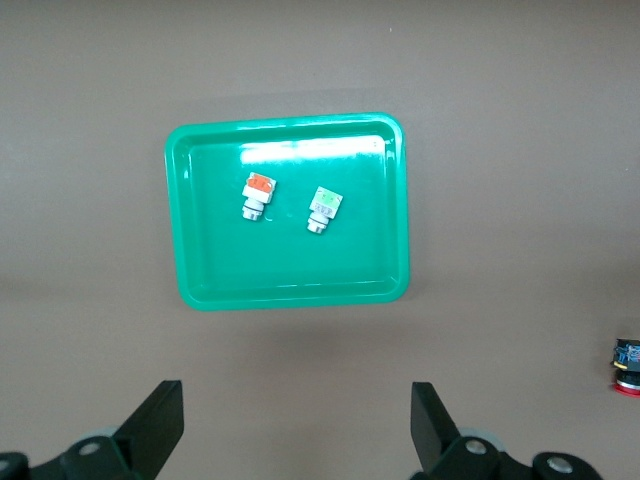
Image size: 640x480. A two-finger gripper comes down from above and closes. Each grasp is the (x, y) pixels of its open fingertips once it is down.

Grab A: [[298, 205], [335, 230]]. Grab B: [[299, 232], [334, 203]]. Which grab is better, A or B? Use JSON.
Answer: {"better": "A", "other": "finger_hits_object"}

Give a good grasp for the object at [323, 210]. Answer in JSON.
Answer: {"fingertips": [[304, 202], [340, 219]]}

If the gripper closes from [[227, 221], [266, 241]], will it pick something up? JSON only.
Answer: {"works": false, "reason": "misses"}

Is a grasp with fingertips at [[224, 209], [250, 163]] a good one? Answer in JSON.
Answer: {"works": false, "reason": "slips"}

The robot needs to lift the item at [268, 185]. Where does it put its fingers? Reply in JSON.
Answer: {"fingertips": [[240, 190], [277, 204]]}

